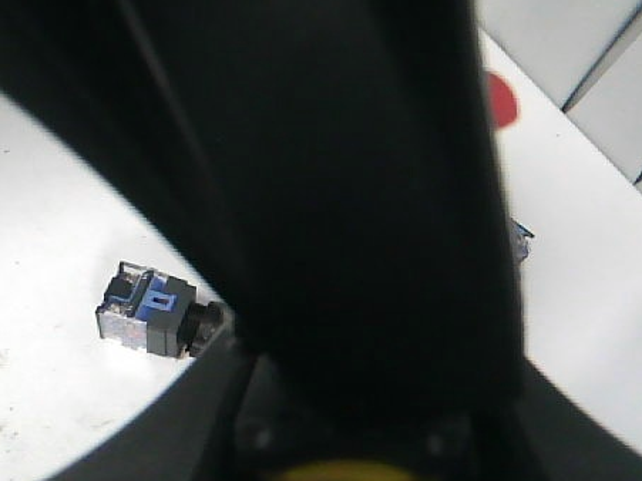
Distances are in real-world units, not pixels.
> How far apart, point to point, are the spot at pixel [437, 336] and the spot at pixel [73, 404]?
My estimate is 12.6 in.
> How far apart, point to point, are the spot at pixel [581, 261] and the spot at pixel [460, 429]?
My estimate is 17.3 in.
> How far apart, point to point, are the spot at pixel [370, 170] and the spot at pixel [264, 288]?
My estimate is 0.7 in.
